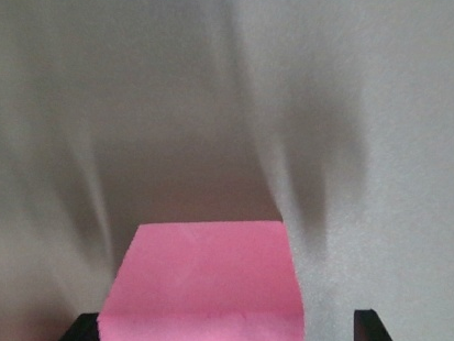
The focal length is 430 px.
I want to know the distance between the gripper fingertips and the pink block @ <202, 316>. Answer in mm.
About 50 millimetres from the pink block @ <202, 316>.
